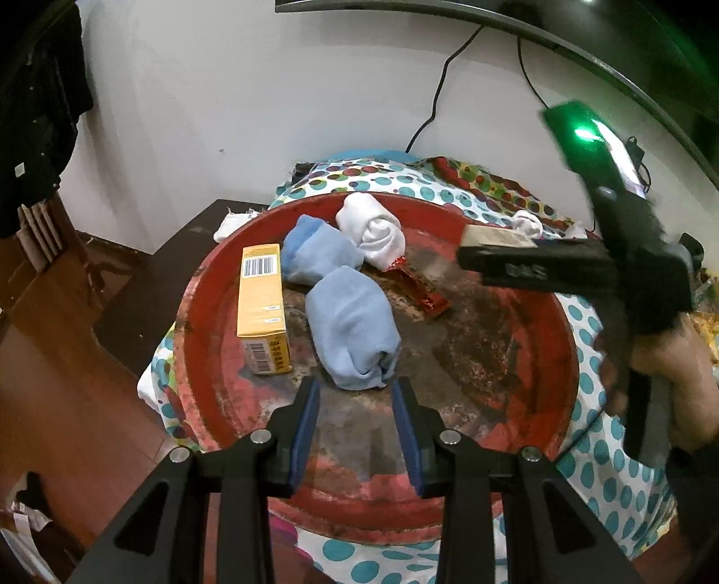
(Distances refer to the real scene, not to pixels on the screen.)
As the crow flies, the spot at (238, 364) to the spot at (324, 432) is 82 millimeters.
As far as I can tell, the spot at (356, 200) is 265 millimeters from the camera.
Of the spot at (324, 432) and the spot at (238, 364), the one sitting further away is the spot at (238, 364).
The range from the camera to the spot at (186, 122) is 497 millimeters.
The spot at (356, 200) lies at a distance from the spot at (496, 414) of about 234 millimeters.
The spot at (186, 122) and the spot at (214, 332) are 670 millimeters apart.
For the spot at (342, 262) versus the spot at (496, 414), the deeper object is the spot at (342, 262).
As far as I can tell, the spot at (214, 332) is 205 millimeters from the camera.
